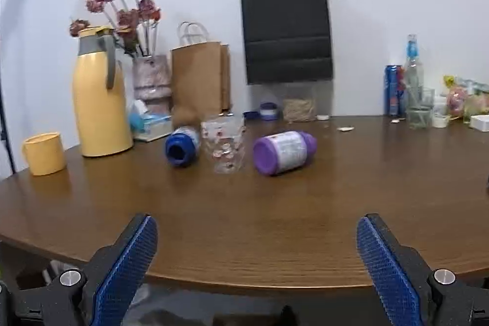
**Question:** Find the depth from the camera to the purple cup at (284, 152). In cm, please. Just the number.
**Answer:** 47.0

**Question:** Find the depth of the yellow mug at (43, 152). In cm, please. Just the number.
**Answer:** 52.6

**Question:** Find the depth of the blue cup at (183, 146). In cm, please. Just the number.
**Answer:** 55.1

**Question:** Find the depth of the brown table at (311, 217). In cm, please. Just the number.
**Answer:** 35.1

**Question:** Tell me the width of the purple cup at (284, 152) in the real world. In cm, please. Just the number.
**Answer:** 6.5

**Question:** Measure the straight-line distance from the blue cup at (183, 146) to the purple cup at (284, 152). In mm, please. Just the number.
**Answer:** 196

